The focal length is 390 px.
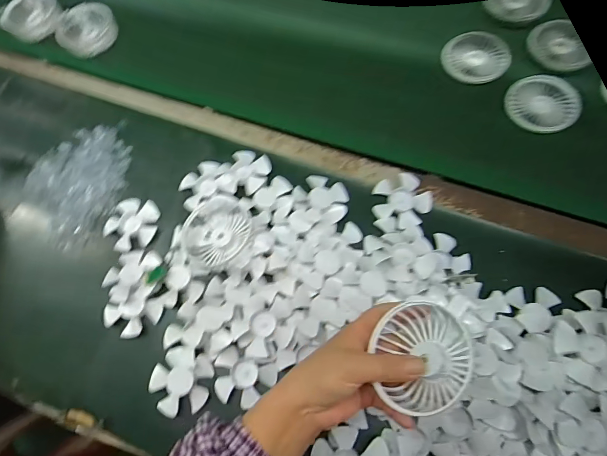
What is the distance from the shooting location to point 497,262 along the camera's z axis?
53.3cm

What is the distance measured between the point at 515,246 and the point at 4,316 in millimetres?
676

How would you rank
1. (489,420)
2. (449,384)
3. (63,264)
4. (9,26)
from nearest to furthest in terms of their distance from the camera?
(449,384) < (489,420) < (63,264) < (9,26)

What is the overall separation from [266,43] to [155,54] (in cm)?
23.2

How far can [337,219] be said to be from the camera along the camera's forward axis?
494 mm

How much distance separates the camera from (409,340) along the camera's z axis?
1.133ft

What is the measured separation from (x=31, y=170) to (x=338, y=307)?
486mm

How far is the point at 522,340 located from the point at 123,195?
0.53 meters

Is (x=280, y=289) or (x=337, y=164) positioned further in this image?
(x=337, y=164)

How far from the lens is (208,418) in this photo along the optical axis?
335mm

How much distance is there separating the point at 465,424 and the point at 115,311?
412mm

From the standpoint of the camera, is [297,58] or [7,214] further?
[297,58]

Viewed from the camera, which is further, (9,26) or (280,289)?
(9,26)

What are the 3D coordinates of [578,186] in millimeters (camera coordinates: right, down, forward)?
(360, -54, 506)

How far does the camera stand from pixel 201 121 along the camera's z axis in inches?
22.97

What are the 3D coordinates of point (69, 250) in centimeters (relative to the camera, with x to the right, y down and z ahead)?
(-31.7, 3.1, 52.2)

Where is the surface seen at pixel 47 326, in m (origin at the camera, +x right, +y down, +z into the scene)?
(-0.326, 0.126, 0.493)

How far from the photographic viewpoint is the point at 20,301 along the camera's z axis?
514mm

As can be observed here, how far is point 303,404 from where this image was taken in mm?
317

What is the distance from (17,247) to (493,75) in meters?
0.72

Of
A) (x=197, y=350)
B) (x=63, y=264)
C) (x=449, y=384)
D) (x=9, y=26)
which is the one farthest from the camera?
(x=9, y=26)

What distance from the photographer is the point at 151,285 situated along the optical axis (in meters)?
0.48

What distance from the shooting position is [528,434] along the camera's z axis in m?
0.37
